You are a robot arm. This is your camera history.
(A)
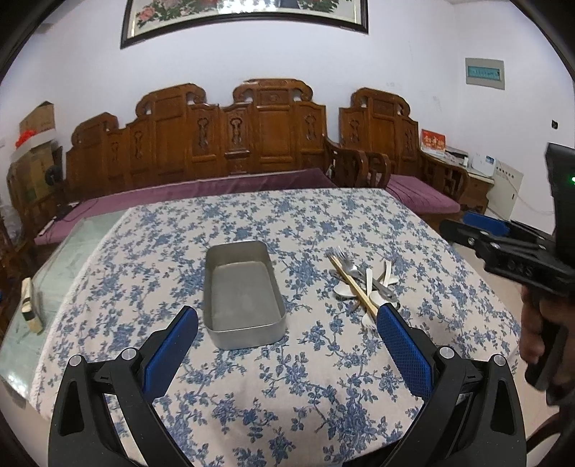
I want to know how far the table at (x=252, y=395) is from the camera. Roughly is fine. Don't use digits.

Twenty-four centimetres.

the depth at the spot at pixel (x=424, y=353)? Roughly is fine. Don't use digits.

Seven centimetres.

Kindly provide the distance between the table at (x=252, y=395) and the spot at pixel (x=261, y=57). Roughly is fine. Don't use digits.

One hundred sixty-six centimetres.

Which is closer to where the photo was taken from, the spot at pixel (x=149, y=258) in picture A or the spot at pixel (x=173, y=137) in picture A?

The spot at pixel (x=149, y=258) in picture A.

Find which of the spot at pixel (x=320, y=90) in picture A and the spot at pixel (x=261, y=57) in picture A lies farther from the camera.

The spot at pixel (x=320, y=90) in picture A.

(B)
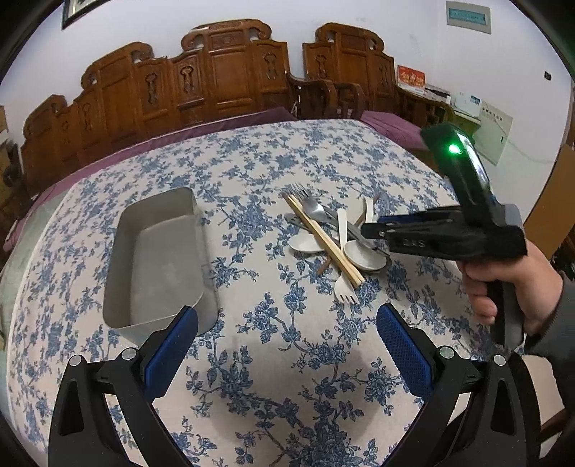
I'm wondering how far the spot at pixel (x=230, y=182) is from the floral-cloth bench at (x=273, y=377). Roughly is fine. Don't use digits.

Thirty-four centimetres.

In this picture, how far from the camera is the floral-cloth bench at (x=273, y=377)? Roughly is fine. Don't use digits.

Eighteen centimetres.

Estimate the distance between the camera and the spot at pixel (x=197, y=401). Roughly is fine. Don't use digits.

Sixteen centimetres.

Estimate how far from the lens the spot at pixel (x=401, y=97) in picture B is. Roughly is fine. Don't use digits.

One hundred sixteen centimetres.

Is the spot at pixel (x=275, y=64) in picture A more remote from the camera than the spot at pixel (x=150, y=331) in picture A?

Yes.

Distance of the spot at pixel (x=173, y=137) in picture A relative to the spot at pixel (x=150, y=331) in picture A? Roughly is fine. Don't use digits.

One hundred thirty-three centimetres.

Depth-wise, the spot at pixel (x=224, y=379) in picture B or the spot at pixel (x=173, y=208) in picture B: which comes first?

The spot at pixel (x=224, y=379) in picture B.

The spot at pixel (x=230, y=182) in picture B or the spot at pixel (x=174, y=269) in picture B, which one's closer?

The spot at pixel (x=174, y=269) in picture B.

